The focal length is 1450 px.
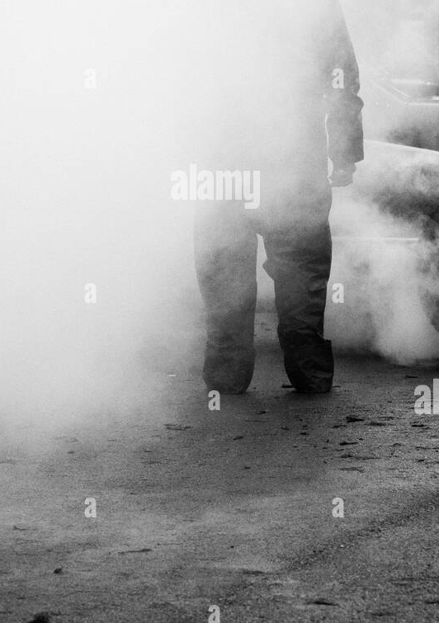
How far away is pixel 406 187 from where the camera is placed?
7112mm

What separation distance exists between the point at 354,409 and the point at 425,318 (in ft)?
4.38

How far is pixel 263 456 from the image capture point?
5.02 metres

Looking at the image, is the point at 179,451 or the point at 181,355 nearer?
the point at 179,451

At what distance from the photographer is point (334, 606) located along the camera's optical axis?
11.3 feet

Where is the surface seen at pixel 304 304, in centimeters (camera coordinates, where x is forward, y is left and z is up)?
(611, -36, 3)

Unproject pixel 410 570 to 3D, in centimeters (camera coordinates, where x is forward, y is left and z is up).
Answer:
(373, -49, -66)

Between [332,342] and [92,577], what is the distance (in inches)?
143

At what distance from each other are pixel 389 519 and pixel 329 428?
1247mm

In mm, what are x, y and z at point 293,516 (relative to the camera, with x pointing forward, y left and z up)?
(4259, -215, -597)

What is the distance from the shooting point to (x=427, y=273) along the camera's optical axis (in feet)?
22.5

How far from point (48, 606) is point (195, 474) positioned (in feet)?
4.41

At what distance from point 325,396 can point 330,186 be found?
0.89m

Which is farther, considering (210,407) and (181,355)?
(181,355)

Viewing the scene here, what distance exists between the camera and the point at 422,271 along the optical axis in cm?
688

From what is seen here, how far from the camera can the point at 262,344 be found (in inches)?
294

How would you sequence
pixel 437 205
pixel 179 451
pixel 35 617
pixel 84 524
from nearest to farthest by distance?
pixel 35 617, pixel 84 524, pixel 179 451, pixel 437 205

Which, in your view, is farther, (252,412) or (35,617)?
(252,412)

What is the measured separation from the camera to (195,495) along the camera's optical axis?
453 cm

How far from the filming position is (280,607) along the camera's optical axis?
3454 millimetres

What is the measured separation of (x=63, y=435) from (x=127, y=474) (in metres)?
0.66

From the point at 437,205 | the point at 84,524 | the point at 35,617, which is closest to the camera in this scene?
the point at 35,617

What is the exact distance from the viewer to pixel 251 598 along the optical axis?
352 cm
